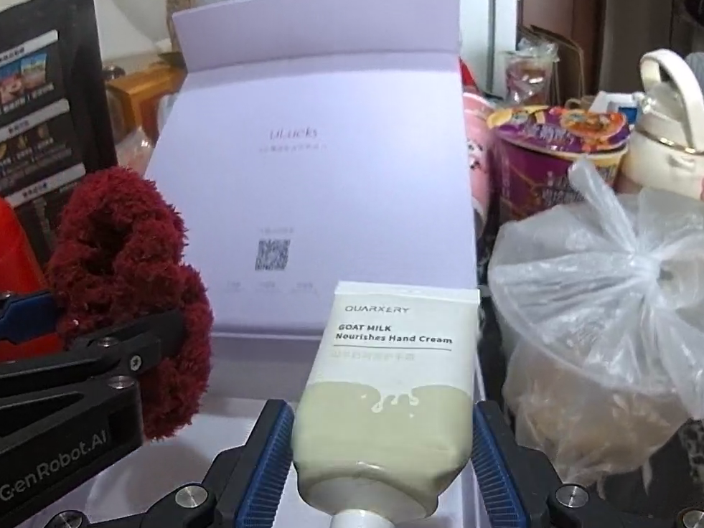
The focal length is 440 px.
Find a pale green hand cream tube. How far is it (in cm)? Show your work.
Location: (392, 414)
Endpoints: (294, 425), (470, 435)
Apparent size = sqrt((470 - 294)**2 + (435 - 425)**2) = 176 px
Physical size ~ 4.7 cm
Distance from the camera = focal length * physical size / apparent size = 440 * 4.7 / 176 = 11.8 cm
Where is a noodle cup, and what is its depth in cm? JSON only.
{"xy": [557, 148], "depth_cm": 31.7}
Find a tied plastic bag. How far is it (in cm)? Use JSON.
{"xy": [621, 306], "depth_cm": 17.8}
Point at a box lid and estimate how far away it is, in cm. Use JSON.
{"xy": [320, 148], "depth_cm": 27.1}
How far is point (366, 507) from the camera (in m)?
0.10
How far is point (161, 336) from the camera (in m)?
0.15
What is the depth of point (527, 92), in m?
0.61
